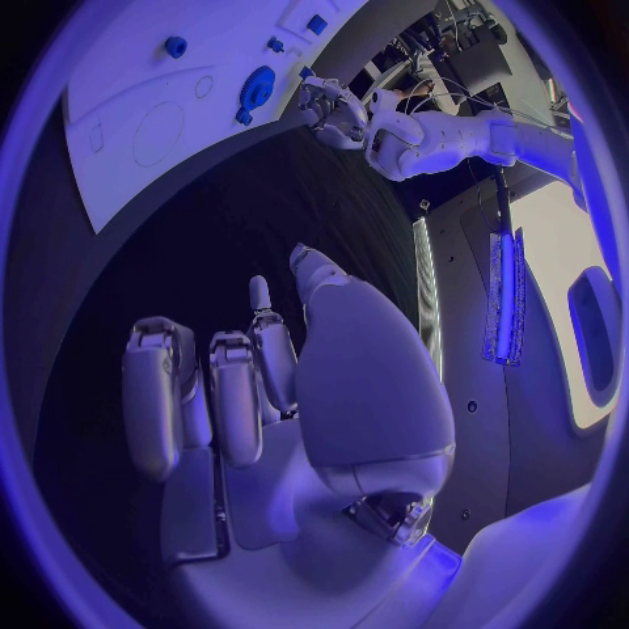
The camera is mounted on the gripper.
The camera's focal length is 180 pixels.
Input: If I'm looking through this camera, how far away is the surface at (418, 265) (feet)? Reply in plain English.
Output: 7.8 ft, roughly.
Input: Depth check: is the surface at (430, 281) in front of the surface at (334, 241) from the camera's point of view? Yes or no?
Output: No
Input: Pick the nearer of the surface at (374, 218) and the surface at (433, 228). Reply in plain English.
Output: The surface at (374, 218).
Input: I'd like the distance from the camera to the surface at (207, 152). Report lengths in feet. Reply in plain English.
Output: Approximately 0.8 ft.
